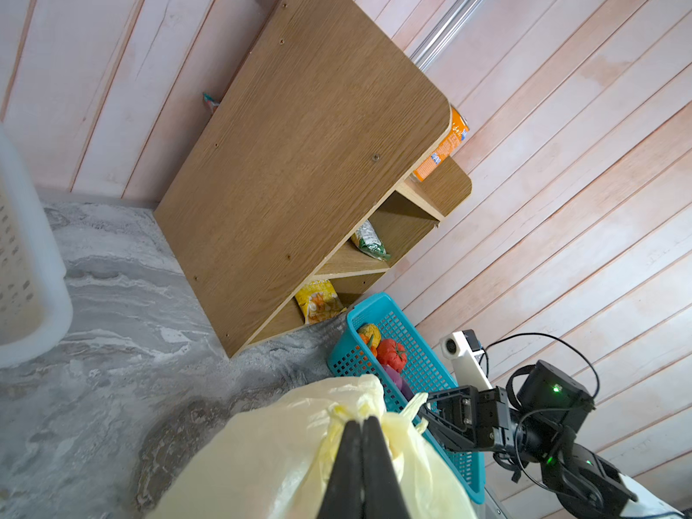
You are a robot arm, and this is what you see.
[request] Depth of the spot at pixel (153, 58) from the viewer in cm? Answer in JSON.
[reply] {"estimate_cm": 39.4}
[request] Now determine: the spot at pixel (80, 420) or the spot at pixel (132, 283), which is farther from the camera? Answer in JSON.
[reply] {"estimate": "spot at pixel (132, 283)"}
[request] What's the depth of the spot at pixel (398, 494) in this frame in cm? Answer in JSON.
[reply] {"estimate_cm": 6.3}
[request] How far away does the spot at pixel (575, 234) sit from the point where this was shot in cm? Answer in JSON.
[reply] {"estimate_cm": 60.2}
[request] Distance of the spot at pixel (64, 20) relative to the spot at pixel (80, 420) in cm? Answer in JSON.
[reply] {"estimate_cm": 37.2}
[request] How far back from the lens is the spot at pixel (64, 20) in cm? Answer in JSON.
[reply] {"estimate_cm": 32.1}
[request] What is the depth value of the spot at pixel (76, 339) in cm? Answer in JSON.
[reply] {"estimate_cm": 30.9}
